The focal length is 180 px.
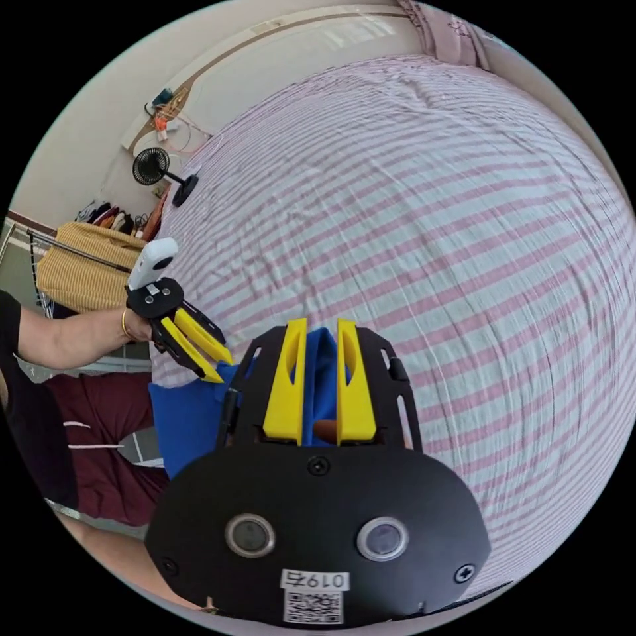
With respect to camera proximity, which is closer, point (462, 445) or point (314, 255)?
point (462, 445)

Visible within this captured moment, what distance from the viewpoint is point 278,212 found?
324mm

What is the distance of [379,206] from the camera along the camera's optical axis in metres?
0.236

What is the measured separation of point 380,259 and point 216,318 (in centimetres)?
32.3

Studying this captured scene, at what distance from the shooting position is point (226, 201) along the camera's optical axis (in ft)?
1.406

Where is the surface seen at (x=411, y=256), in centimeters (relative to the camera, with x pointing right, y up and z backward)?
(11.7, 8.3, -20.9)

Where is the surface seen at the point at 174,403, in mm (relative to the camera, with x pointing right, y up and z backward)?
(-381, -215, -371)

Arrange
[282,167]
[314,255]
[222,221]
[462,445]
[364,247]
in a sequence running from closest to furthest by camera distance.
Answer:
[462,445]
[364,247]
[314,255]
[282,167]
[222,221]

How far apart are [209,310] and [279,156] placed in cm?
43.6

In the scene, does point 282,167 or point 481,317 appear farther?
point 282,167

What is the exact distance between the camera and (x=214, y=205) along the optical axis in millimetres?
459

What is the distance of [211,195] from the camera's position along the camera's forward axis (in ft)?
1.618

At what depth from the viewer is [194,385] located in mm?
335

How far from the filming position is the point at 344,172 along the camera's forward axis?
27.5 centimetres

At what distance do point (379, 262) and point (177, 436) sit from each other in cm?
60.8

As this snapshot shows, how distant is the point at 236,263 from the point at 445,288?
14.51 inches

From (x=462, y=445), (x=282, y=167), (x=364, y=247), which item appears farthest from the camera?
(x=282, y=167)

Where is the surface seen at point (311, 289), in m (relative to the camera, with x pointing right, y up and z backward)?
(-0.012, 0.047, -0.266)

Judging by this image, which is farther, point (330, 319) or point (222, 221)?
point (222, 221)

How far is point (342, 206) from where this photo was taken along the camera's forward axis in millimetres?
265

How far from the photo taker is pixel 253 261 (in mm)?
329

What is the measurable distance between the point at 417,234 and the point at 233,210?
1.428ft

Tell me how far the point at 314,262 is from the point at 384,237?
108 mm
